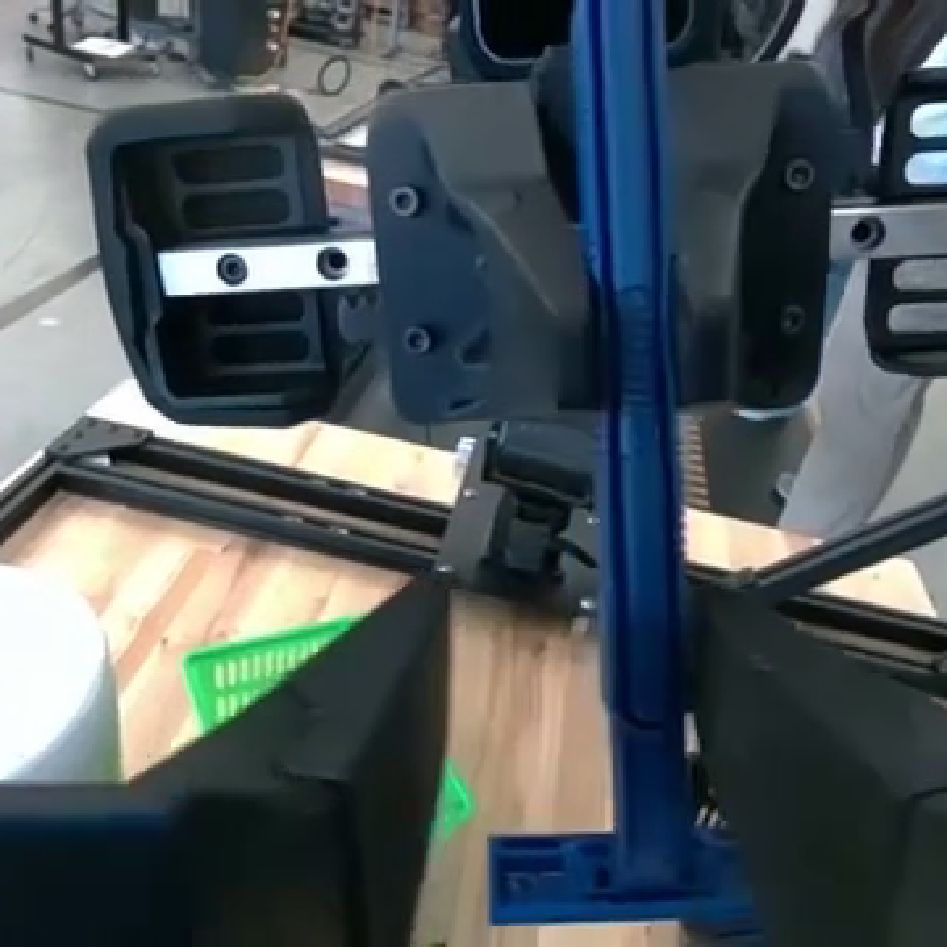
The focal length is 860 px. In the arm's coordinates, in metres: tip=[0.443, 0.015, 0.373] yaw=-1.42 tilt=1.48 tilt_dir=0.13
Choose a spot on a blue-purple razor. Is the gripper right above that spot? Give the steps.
Blue-purple razor: at (624, 530)
Going straight down, the gripper lands at: (570, 629)
Gap right in the picture ≈ 0.003 m
Gap up in the picture ≈ -0.001 m
Picture right, in the arm's axes = (cos(yaw), sin(yaw)) = (cos(-1.42), sin(-1.42)) = (0.150, -0.989)
Picture up, in the arm's axes = (-sin(yaw), cos(yaw)) = (0.989, 0.150)
Move = gap right * picture right + gap up * picture up = 0.003 * (0.150, -0.989) + (-0.001) * (0.989, 0.150) = (-0.001, -0.003) m
Target = tip + move = (0.443, 0.015) + (-0.001, -0.003) = (0.442, 0.012) m
Distance to move = sqrt((-0.001)^2 + (-0.003)^2) = 0.003 m
Lined up (within 0.02 m)? 0.003 < 0.02, so yes
